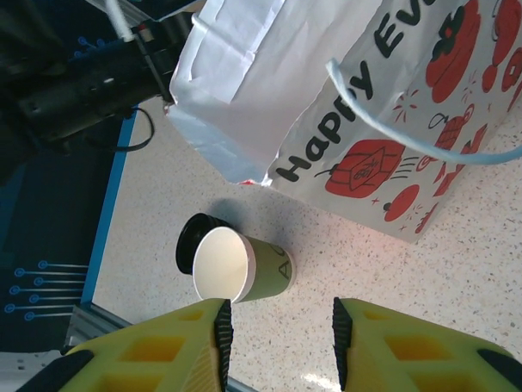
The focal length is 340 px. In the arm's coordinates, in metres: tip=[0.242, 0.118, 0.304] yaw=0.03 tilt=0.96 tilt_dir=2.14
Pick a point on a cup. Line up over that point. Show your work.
Cup: pixel (237, 267)
Going straight down, the gripper lands at: (465, 302)
Gap right in the image ≈ -0.256 m
Gap up in the image ≈ 0.047 m
Image right, in the arm's axes = (cos(yaw), sin(yaw)) = (cos(0.03), sin(0.03)) = (1.000, 0.030)
Image up, in the arm's axes = (-sin(yaw), cos(yaw)) = (-0.030, 1.000)
Move = gap right · image right + gap up · image up = -0.256 · (1.000, 0.030) + 0.047 · (-0.030, 1.000) = (-0.257, 0.039) m
Target = tip + move = (0.242, 0.118) + (-0.257, 0.039) = (-0.015, 0.157) m
Distance to move = √((-0.257)² + 0.039²) = 0.260 m
Lined up to begin with (within 0.02 m)? 0.260 ≥ 0.02, so no
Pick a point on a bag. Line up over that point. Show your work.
Bag: pixel (440, 62)
Going straight down, the gripper lands at: (465, 302)
Gap right in the image ≈ 0.039 m (measured parallel to the ground, though from here the point appears left of the landing spot)
Gap up in the image ≈ 0.130 m
Image right, in the arm's axes = (cos(yaw), sin(yaw)) = (cos(0.03), sin(0.03)) = (1.000, 0.030)
Image up, in the arm's axes = (-sin(yaw), cos(yaw)) = (-0.030, 1.000)
Move = gap right · image right + gap up · image up = 0.039 · (1.000, 0.030) + 0.130 · (-0.030, 1.000) = (0.035, 0.131) m
Target = tip + move = (0.242, 0.118) + (0.035, 0.131) = (0.277, 0.249) m
Distance to move = √(0.035² + 0.131²) = 0.136 m
Lined up to begin with (within 0.02 m)? 0.136 ≥ 0.02, so no
